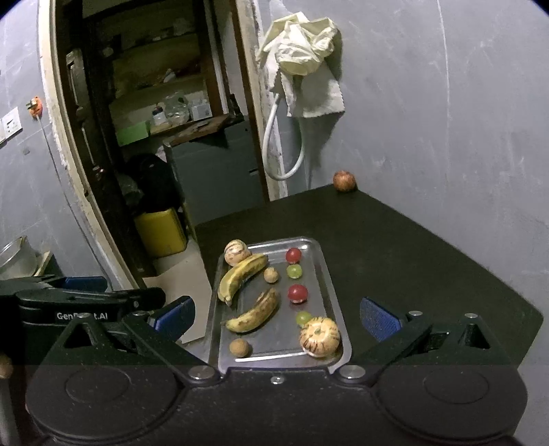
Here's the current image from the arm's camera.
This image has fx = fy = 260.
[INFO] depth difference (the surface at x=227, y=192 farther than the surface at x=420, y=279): 95.3 cm
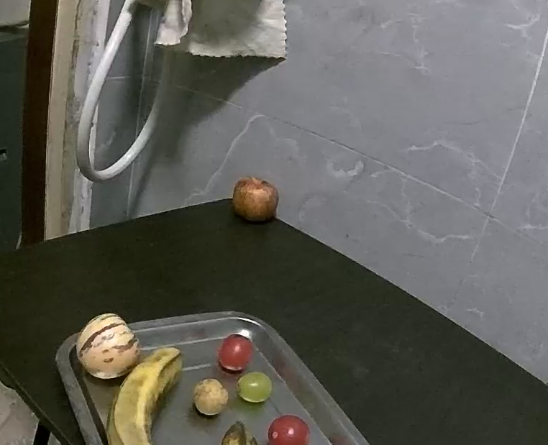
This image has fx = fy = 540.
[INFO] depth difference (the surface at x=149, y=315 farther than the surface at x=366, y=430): 7.3 cm
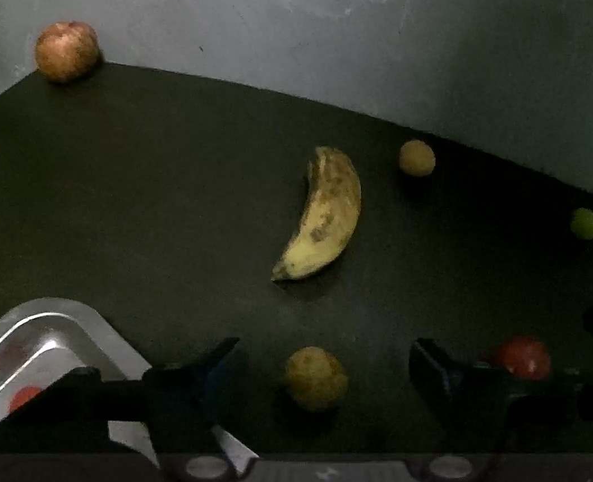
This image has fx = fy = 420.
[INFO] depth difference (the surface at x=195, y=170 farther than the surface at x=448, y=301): 5.1 cm
